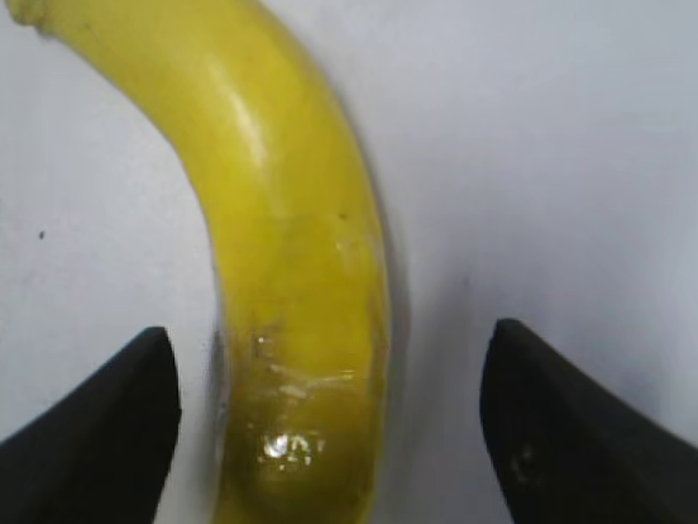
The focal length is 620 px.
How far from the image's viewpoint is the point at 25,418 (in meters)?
0.14

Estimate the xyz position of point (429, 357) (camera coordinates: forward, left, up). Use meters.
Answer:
(0.145, -0.019, -0.022)

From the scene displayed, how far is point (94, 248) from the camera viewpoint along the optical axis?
0.14 metres

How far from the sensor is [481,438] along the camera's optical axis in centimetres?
14.8

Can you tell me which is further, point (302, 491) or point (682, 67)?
point (682, 67)

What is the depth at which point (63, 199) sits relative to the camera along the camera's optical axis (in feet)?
0.45

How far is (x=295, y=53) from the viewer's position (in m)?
0.11

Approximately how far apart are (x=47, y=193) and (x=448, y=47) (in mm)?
94

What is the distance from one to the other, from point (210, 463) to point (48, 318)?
50 millimetres

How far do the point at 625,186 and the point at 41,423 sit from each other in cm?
12.6

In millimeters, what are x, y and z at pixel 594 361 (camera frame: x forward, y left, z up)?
(147, -57, -23)

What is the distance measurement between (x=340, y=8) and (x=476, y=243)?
0.198 ft

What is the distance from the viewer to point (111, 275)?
14.0 centimetres

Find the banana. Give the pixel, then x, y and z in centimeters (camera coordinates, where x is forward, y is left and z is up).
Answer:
(293, 257), at (11.0, 1.0, 0.1)

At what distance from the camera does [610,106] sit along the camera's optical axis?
140mm

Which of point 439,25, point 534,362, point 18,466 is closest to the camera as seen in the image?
point 18,466

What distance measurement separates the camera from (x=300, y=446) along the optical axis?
4.39 inches

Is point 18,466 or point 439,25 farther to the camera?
point 439,25
